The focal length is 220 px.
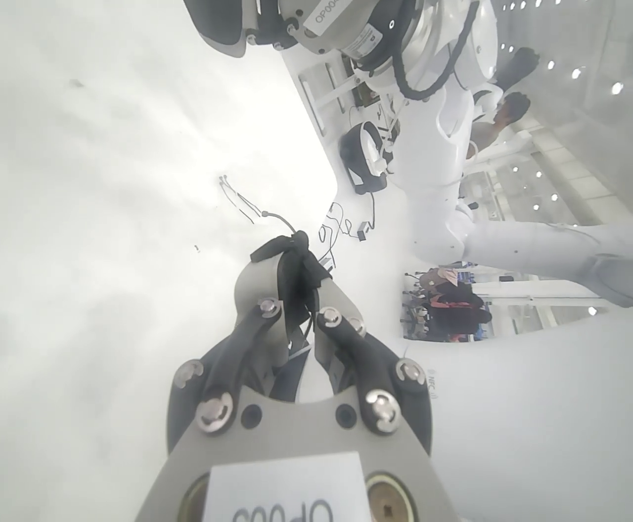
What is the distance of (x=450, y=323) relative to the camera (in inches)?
133.92

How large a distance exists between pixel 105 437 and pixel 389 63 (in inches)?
17.56

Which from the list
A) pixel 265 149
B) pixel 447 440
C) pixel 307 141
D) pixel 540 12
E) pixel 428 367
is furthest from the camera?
pixel 540 12

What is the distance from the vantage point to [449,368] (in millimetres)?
307

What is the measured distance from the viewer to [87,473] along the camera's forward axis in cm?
21.1

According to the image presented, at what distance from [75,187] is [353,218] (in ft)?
8.018

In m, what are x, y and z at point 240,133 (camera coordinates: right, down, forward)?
(-0.120, -0.235, 0.411)

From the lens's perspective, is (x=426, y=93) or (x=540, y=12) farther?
(x=540, y=12)

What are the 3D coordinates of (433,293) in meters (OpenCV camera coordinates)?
(2.159, 0.567, 3.676)

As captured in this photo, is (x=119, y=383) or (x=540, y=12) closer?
(x=119, y=383)

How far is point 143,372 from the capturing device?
254 millimetres

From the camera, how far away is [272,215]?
1.499 ft

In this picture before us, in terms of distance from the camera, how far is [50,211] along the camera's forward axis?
210 mm

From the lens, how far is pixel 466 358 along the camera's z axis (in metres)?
0.308

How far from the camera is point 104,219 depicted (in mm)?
242

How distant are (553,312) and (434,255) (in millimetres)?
5399

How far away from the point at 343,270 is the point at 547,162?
16.202ft

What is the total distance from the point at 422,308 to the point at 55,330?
4.206 m

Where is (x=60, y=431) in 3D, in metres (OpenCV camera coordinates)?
(-0.221, 0.156, 0.200)

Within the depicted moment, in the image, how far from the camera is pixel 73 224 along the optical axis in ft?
0.728

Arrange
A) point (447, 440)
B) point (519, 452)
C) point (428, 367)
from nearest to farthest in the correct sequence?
point (519, 452)
point (447, 440)
point (428, 367)

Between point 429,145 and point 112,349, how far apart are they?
0.425 metres

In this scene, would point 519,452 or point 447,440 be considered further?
point 447,440
